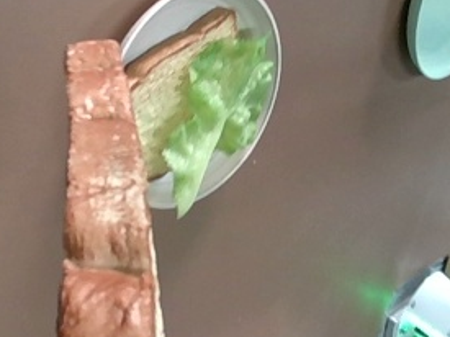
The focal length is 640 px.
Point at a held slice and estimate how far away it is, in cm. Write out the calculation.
Pixel: (110, 328)
Endpoints: (59, 301), (159, 301)
Size in the image = 159 - 59 = 100 px
True size ≈ 1.9 cm
Depth = focal length * true size / size in the image = 640 * 1.9 / 100 = 12.2 cm
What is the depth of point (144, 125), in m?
0.505
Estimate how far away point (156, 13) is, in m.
0.480
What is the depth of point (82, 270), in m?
0.126
